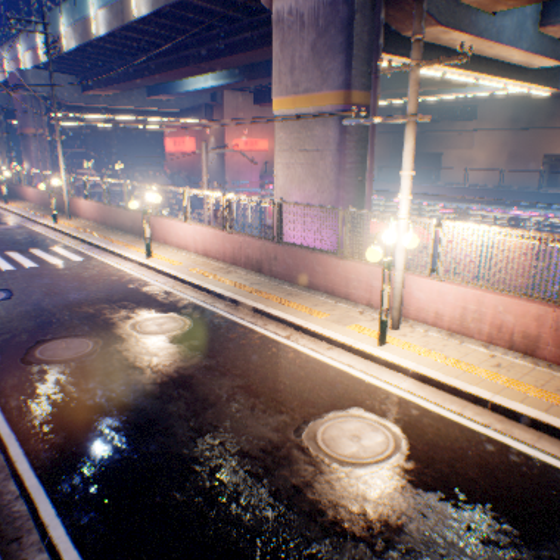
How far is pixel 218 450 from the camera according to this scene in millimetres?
6151

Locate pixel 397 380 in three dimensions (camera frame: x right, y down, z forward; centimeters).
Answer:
(200, 174, 803)

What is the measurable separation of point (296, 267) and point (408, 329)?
3983 millimetres

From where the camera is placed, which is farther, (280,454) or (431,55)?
(431,55)

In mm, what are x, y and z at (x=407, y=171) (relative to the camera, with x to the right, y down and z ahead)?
(2404, -2031, 8963)

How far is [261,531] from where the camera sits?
482cm

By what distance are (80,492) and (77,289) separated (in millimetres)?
8951

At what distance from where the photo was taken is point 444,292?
955 centimetres

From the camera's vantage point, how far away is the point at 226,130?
4626cm

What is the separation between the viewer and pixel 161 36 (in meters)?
25.7

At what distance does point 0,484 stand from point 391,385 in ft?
18.8

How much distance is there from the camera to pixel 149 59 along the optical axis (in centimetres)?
2866

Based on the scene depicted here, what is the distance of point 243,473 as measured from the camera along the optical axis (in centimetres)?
570

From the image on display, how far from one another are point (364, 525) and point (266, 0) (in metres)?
14.6

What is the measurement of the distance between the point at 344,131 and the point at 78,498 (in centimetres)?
1097

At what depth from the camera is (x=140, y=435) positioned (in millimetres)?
6466

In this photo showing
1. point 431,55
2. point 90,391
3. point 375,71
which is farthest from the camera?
point 431,55

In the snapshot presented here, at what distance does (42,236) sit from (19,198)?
16692 mm

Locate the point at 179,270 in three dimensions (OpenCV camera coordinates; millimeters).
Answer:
(-3138, -278, 14651)

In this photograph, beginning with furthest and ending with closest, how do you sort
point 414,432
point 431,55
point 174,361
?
1. point 431,55
2. point 174,361
3. point 414,432

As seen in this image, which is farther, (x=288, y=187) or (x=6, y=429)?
(x=288, y=187)

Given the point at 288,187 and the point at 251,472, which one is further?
the point at 288,187

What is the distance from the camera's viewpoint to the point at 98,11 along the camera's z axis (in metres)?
25.0
